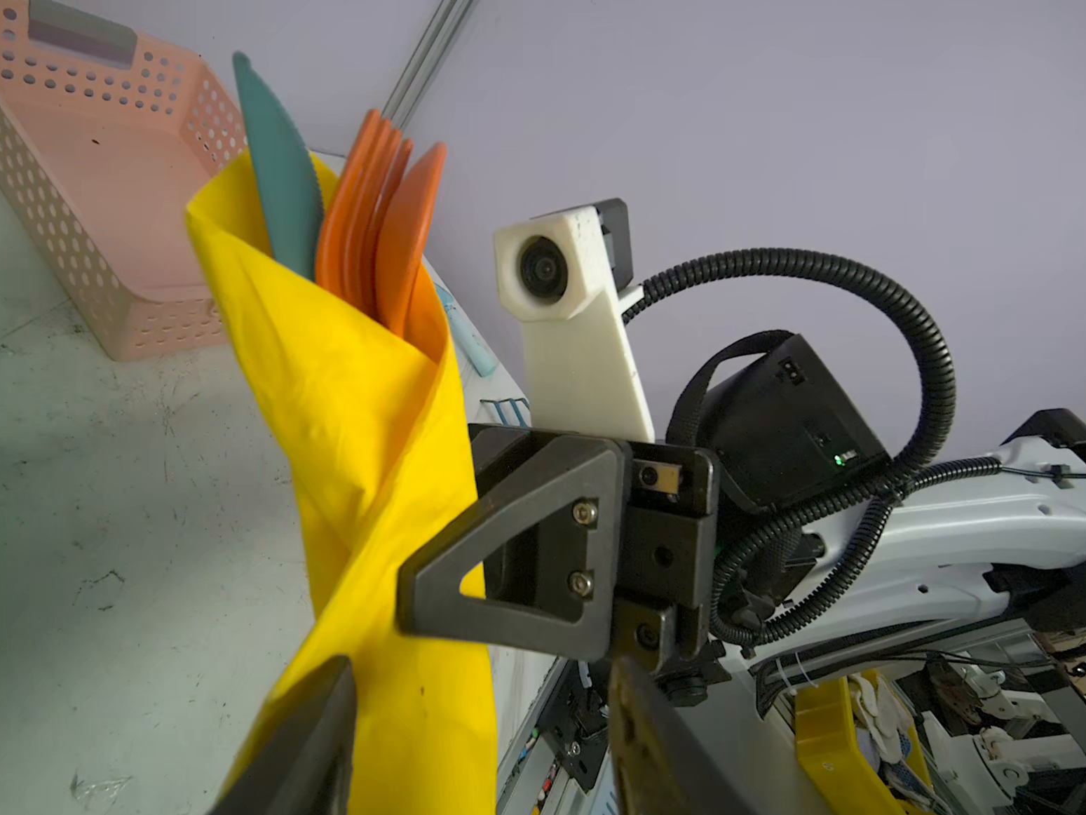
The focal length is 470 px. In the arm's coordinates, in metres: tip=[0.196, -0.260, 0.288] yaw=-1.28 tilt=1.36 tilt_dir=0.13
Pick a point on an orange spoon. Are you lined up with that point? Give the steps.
Orange spoon: pixel (409, 214)
Spot straight below the gripper: (420, 723)
Offset right in the picture ≈ -0.051 m
Offset up in the picture ≈ 0.070 m
Picture right, in the arm's axes = (cos(yaw), sin(yaw)) = (cos(-1.28), sin(-1.28)) = (0.287, -0.958)
Picture up, in the arm's axes = (-sin(yaw), cos(yaw)) = (0.958, 0.287)
Move = offset right × picture right + offset up × picture up = -0.051 × (0.287, -0.958) + 0.070 × (0.958, 0.287) = (0.052, 0.069) m
New position = tip + move = (0.196, -0.260) + (0.052, 0.069) = (0.248, -0.191) m
Distance to move = √(0.052² + 0.069²) = 0.086 m
Lined up (within 0.02 m)? 0.086 ≥ 0.02, so no
